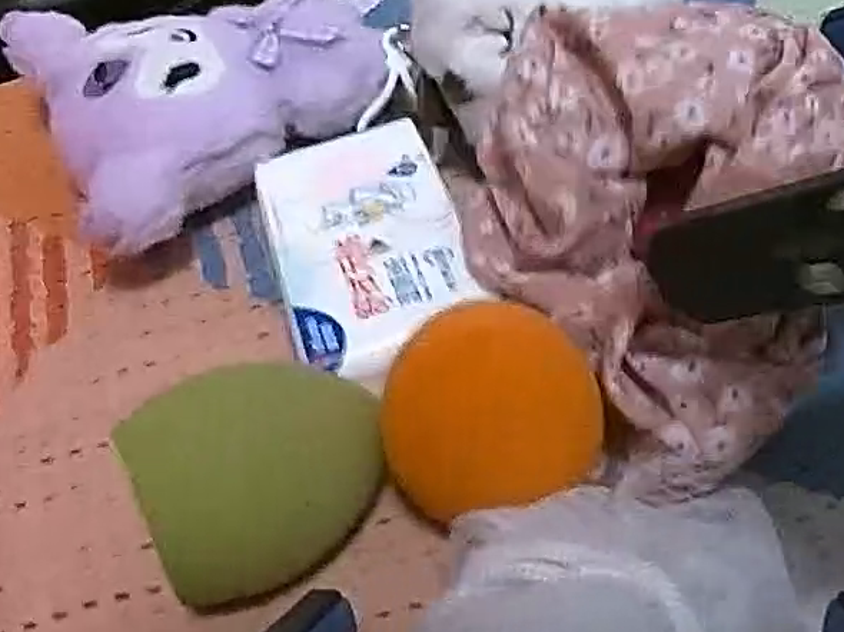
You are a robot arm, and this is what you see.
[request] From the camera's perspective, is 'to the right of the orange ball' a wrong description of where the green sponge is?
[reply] yes
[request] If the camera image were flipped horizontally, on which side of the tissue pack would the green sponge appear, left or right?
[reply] right
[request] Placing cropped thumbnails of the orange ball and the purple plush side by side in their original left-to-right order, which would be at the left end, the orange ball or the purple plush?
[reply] the purple plush
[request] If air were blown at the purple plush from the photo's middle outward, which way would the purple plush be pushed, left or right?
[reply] left
